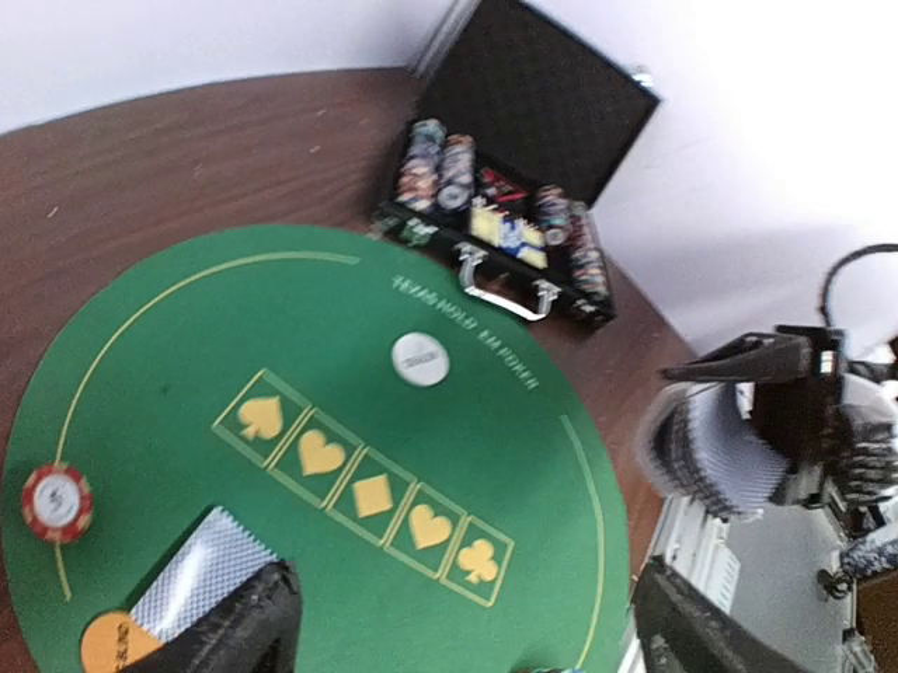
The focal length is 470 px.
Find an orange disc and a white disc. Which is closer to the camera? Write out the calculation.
Orange disc: at (111, 645), depth ≈ 16.6 cm
White disc: at (420, 359), depth ≈ 38.2 cm
Compare the depths: 16.6 < 38.2
Closer to the camera: orange disc
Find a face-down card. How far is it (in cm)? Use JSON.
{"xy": [204, 575], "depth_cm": 21.5}
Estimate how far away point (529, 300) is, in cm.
51.0
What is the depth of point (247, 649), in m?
0.067
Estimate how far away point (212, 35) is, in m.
0.395
